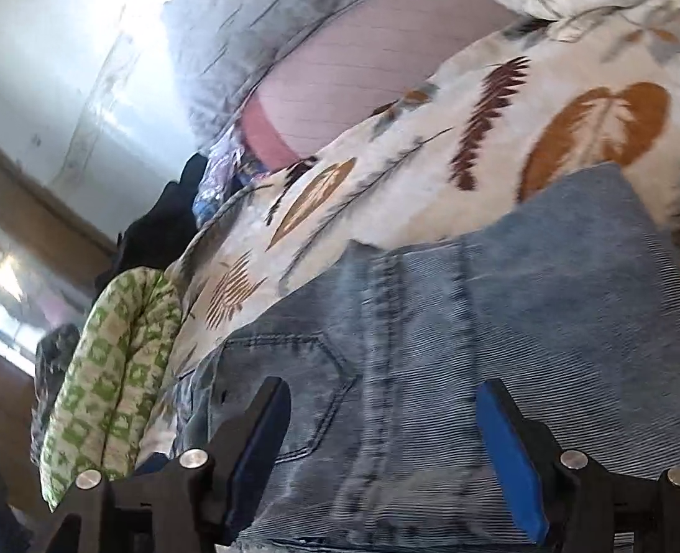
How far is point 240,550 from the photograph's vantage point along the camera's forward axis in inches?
9.21

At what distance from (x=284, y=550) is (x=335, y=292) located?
0.665ft

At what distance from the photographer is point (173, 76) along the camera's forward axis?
0.645 m

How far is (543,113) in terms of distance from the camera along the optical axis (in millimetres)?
280

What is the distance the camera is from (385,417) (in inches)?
7.75

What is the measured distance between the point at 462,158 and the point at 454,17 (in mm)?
288

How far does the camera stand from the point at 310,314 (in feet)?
1.038

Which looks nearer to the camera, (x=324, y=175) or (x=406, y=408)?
(x=406, y=408)

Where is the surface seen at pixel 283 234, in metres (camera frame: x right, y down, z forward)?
(-0.081, -0.059, 0.541)

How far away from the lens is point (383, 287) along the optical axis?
250 mm

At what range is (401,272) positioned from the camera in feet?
0.822

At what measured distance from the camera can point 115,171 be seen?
1.117m

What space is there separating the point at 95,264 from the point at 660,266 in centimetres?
149.0

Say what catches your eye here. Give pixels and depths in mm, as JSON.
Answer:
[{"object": "back pocket", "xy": [305, 392], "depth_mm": 261}, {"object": "pants", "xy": [498, 343], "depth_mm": 177}]

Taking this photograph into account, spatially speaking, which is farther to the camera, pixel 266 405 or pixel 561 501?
pixel 266 405

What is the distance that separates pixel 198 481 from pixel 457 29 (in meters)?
0.582

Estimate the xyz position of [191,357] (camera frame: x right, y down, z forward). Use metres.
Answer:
(-0.222, 0.118, 0.530)

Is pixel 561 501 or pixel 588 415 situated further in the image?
pixel 588 415
